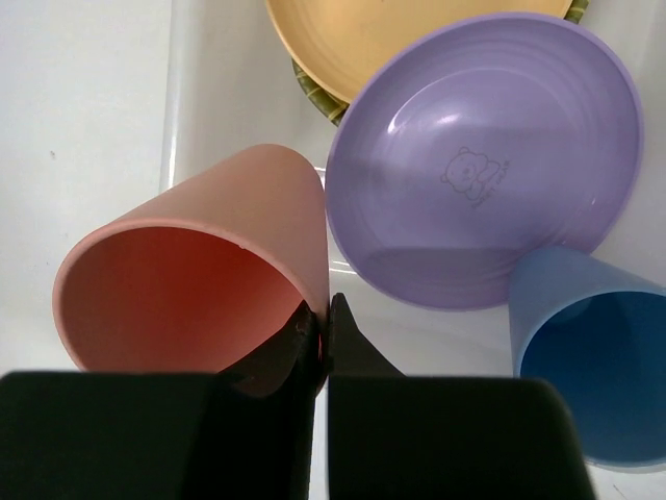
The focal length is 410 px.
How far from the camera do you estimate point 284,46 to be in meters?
0.265

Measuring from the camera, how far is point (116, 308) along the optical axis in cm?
14.0

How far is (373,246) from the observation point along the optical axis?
0.964ft

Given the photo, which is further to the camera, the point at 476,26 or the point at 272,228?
the point at 476,26

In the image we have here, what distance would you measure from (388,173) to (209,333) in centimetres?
15.8

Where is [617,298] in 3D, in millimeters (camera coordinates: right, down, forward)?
(179, 33, 262)

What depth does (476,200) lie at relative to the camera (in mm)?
284

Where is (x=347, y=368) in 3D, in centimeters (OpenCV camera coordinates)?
(0.1, 2.4, 7.9)

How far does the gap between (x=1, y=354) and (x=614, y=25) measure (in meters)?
0.679

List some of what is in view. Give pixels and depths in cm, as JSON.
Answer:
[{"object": "red cup", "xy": [198, 260], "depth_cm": 19.4}]

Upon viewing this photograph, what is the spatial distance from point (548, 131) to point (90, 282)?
0.263m

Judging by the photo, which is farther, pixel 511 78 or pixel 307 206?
pixel 511 78

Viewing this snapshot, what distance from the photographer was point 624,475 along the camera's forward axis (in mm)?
329

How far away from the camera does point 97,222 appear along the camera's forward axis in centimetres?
41.0

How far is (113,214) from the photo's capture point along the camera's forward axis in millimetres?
403

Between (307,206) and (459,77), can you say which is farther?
(459,77)

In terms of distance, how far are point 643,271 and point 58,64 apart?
21.18 inches

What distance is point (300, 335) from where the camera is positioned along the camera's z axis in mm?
100
